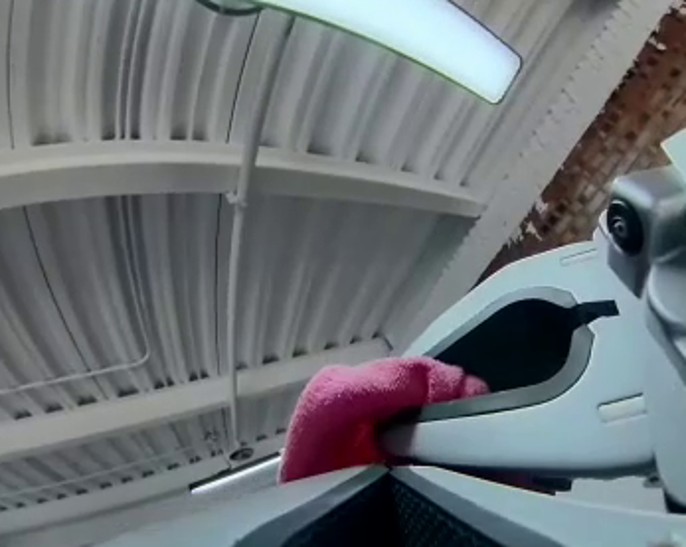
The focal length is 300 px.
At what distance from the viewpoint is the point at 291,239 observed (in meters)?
1.45

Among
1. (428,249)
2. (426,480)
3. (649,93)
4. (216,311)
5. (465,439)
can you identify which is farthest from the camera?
(428,249)

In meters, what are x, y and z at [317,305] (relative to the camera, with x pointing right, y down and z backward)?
(-0.162, 0.193, -1.873)

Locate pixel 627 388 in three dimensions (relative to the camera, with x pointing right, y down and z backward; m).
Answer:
(0.090, 0.035, -0.063)

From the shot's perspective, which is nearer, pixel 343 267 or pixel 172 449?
pixel 343 267

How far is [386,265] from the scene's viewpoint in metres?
1.90

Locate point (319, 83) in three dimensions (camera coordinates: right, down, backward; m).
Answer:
(-0.106, -0.661, -0.999)

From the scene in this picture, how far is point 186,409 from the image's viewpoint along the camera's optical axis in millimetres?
1653

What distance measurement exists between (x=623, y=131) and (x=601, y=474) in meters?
1.52

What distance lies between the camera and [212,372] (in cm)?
183.3

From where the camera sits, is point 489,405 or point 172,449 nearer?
point 489,405

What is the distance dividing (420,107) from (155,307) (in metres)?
1.45

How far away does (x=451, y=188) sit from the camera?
4.936 feet

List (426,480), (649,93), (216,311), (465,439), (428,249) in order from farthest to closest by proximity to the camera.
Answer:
(428,249), (216,311), (649,93), (465,439), (426,480)

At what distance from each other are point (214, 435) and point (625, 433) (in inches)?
116.45

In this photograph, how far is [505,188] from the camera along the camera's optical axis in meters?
1.42

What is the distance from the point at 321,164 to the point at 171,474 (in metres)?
3.07

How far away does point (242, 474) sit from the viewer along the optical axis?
2115 millimetres

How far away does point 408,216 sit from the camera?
165.1cm

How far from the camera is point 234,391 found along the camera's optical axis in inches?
64.10

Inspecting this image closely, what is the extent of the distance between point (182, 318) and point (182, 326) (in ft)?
0.20

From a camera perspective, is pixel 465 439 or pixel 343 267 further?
pixel 343 267

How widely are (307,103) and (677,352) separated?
3.901 feet
